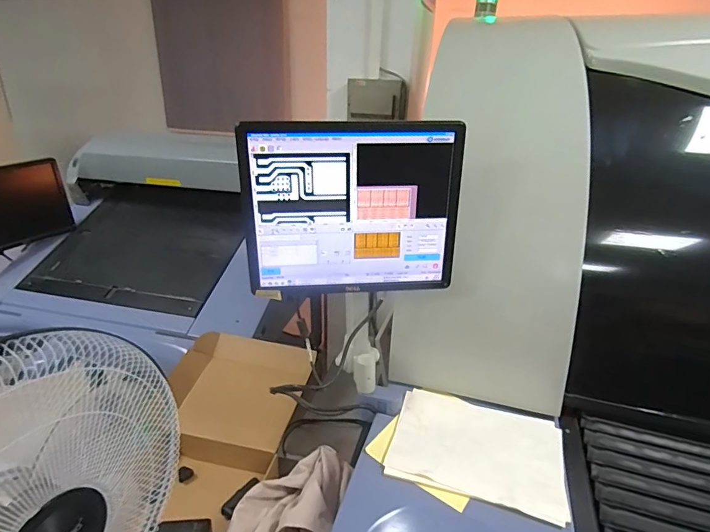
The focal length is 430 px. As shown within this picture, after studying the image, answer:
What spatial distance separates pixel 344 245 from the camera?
2.536 ft

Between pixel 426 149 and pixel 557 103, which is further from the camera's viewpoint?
pixel 557 103

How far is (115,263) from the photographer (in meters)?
1.84

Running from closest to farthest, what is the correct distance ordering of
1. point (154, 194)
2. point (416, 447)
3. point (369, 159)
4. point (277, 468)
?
1. point (369, 159)
2. point (416, 447)
3. point (277, 468)
4. point (154, 194)

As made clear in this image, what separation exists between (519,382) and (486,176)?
43.8 centimetres

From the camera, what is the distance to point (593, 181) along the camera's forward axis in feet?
2.70

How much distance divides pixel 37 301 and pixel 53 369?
1258 mm

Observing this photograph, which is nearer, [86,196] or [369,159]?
[369,159]

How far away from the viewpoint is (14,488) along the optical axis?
1.797 ft

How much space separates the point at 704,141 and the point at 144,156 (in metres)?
2.00

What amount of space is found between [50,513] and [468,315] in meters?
0.76

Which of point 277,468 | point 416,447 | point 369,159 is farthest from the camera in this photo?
point 277,468

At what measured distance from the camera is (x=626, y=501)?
74.4 centimetres

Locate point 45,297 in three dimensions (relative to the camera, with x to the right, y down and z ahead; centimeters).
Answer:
(-113.9, 11.5, 159.1)

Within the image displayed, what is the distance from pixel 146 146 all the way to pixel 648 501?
7.082 ft

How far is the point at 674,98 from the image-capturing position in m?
0.82

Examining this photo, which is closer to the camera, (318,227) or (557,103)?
(318,227)

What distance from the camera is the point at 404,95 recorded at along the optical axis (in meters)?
1.54

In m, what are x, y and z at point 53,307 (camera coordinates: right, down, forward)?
(-1.092, 0.149, 1.567)

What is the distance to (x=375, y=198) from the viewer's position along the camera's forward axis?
0.74m

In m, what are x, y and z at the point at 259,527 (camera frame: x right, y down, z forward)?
(-0.188, 0.516, 0.850)

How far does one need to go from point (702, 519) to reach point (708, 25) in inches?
40.08

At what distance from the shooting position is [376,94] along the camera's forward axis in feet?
5.09
